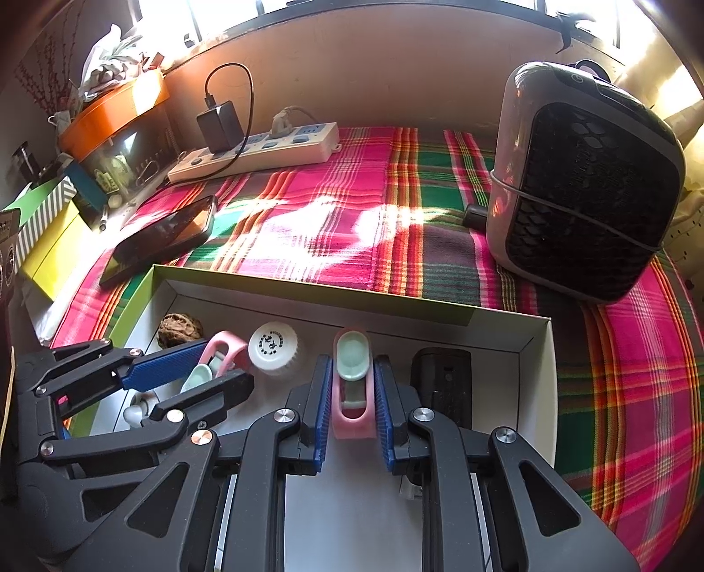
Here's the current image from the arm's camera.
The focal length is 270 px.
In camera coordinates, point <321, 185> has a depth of 24.2 centimeters.
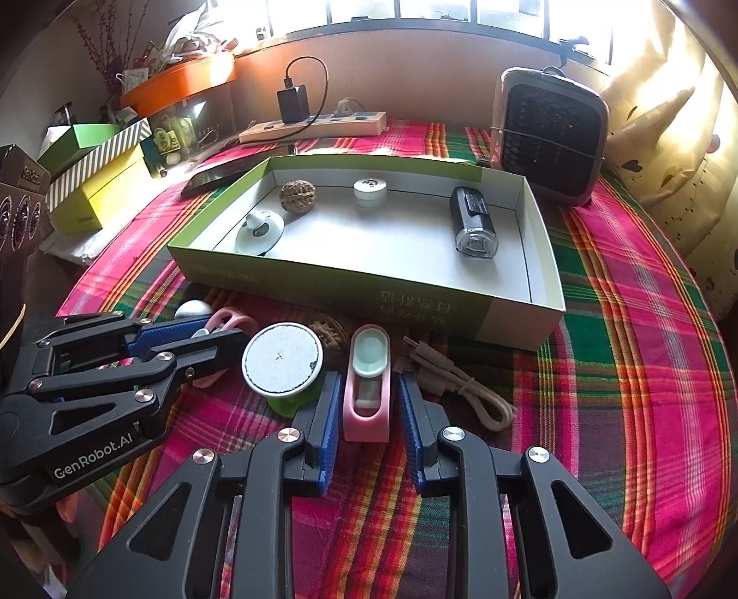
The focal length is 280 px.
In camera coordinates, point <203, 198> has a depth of 28.2 centimeters.
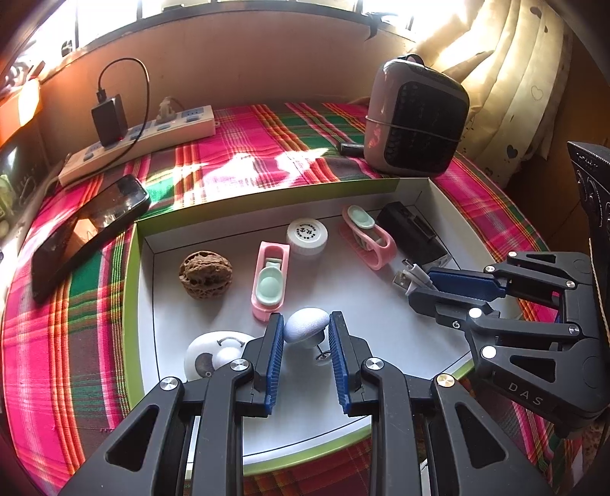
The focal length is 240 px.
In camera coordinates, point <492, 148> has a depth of 54.0 centimeters.
